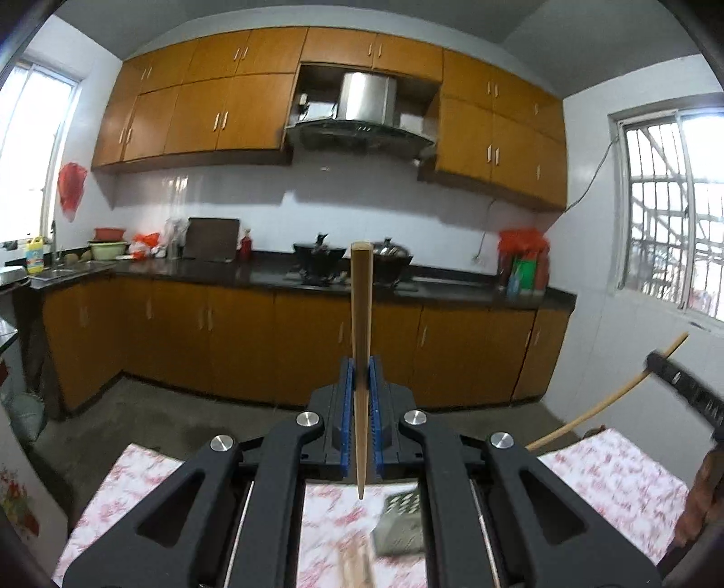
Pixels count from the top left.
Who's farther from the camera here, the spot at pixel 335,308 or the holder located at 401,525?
spot at pixel 335,308
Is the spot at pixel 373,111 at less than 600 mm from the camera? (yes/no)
No
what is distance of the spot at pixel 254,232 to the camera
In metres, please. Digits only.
1.810
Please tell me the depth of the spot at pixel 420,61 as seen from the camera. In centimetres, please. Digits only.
131.5
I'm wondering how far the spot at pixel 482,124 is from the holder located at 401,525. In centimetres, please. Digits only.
196.8
